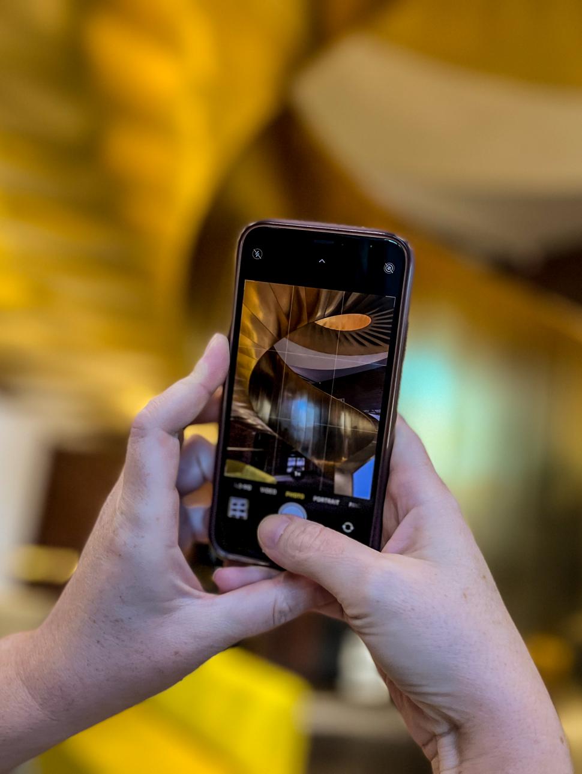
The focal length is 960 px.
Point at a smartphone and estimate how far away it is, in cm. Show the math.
Position in the image: (309, 381)
Edge pixels: (267, 564), (335, 225)
Size in the image = √((335 - 267)² + (564 - 225)²) = 346 px
True size ≈ 15.0 cm
Distance from the camera = focal length · true size / size in the image = 960 · 15.0 / 346 = 41.6 cm
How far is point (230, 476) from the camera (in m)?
0.426
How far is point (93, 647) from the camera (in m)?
0.381
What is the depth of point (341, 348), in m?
0.411
